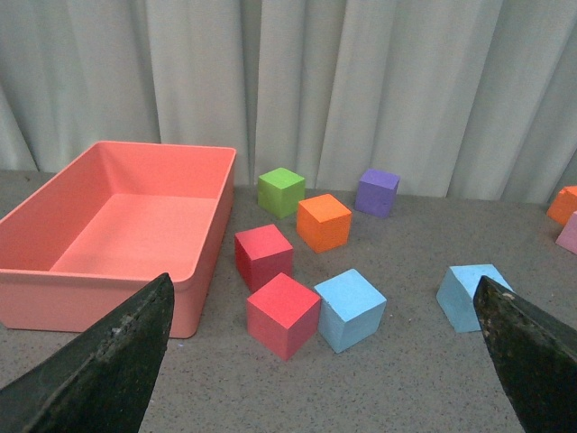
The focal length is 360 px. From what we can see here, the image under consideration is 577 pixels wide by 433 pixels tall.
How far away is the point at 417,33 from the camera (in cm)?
57.8

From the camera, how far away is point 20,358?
38.3 centimetres

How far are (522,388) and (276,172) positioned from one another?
59.7cm

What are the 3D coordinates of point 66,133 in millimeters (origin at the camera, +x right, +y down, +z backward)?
(-441, -175, -710)

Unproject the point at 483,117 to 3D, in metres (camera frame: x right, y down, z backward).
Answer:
(0.359, -0.191, -0.655)

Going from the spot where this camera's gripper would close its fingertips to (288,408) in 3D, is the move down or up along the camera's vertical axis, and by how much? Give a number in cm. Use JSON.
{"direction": "down", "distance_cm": 16.8}

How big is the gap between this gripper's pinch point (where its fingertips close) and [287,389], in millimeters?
314

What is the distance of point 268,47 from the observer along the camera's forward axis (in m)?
0.579

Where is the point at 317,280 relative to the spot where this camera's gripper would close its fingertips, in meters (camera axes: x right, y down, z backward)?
(0.032, 0.066, -0.411)

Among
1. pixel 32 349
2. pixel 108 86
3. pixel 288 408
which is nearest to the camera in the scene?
pixel 288 408

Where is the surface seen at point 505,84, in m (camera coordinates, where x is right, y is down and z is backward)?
(0.374, -0.237, -0.613)

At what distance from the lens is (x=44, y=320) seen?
39.8 cm

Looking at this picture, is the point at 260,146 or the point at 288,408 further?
the point at 260,146

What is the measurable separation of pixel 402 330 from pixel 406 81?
0.422m

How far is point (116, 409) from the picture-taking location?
0.239 feet

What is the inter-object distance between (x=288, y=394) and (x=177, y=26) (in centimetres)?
57.7

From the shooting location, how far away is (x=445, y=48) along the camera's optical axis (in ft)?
1.902

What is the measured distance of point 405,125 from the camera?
2.174ft

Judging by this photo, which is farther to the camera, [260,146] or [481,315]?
[260,146]

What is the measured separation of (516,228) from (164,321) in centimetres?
72.2

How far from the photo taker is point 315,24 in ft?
1.949

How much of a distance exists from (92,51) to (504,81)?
701mm

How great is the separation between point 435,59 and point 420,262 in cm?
33.6

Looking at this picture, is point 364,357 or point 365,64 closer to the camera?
point 364,357

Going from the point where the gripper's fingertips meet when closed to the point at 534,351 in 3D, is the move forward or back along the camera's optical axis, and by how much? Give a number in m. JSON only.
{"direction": "back", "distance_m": 0.024}

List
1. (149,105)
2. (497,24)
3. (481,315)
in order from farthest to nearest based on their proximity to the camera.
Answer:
(149,105)
(497,24)
(481,315)

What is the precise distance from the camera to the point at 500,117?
2.107ft
